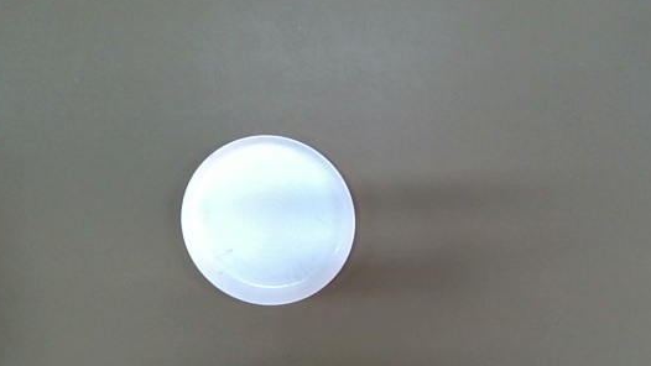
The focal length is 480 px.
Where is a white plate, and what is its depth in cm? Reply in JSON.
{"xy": [269, 212], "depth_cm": 52.3}
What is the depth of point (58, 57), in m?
0.498
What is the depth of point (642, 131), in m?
0.509
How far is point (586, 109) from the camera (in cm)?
50.5
